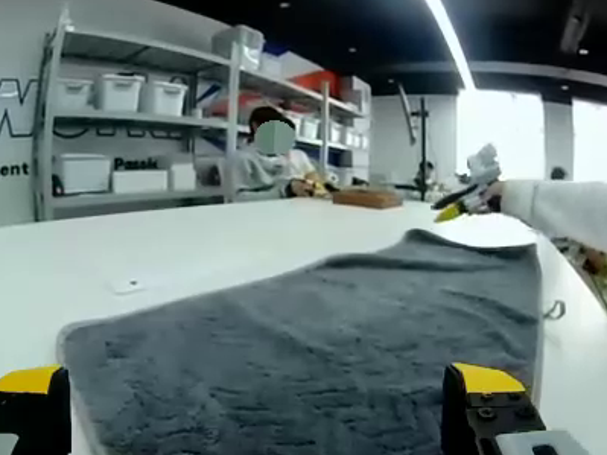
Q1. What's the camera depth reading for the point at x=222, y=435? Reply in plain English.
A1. It's about 0.15 m away.

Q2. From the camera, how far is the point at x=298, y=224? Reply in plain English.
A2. Close to 0.87 m.

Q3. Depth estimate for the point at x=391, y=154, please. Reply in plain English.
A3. I'd estimate 6.03 m.

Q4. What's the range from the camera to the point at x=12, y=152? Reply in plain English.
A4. The depth is 1.57 m.

